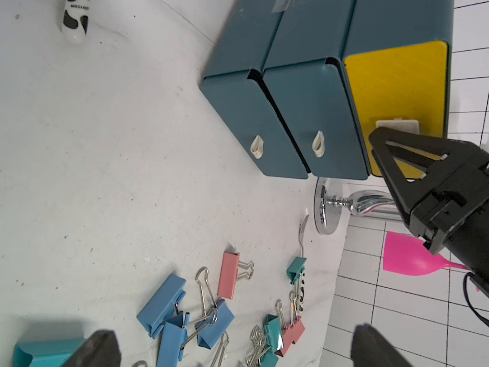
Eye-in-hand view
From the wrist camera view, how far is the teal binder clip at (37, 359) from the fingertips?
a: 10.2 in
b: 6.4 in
b

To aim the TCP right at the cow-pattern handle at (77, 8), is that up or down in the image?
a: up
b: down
a

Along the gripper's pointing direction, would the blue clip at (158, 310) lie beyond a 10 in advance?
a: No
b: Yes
a

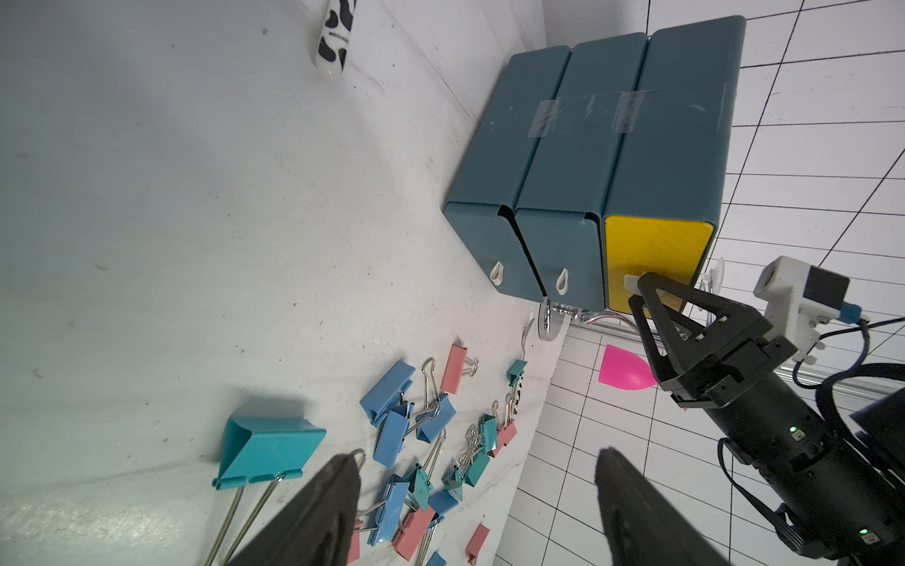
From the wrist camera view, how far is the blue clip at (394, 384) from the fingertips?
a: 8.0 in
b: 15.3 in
a

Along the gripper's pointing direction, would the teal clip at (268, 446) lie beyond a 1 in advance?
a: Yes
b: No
a

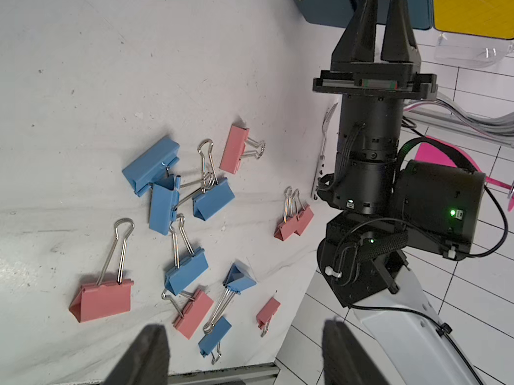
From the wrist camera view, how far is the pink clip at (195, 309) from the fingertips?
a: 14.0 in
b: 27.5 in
a

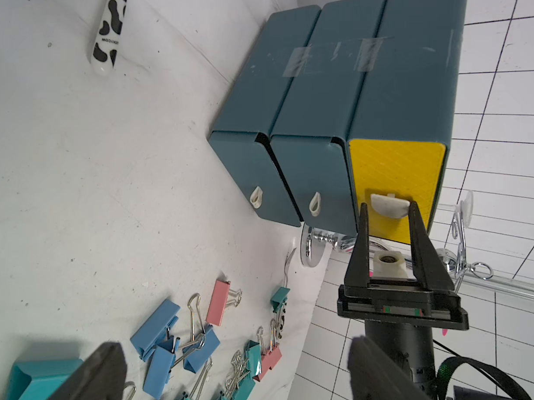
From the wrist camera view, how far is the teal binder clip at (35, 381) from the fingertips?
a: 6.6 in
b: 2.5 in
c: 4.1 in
a

